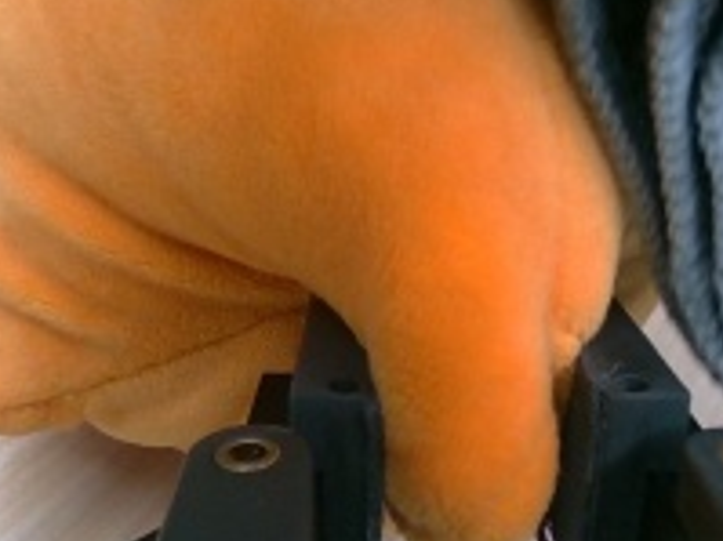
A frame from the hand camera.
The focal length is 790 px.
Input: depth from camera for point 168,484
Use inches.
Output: About 6.1 in.
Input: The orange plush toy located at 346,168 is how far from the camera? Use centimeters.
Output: About 7.1 cm.
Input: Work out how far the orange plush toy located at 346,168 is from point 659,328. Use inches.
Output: About 6.9 in.
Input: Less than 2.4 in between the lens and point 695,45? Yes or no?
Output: No.
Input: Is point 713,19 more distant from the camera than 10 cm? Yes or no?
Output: No.
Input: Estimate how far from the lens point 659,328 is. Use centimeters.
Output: About 22.2 cm.
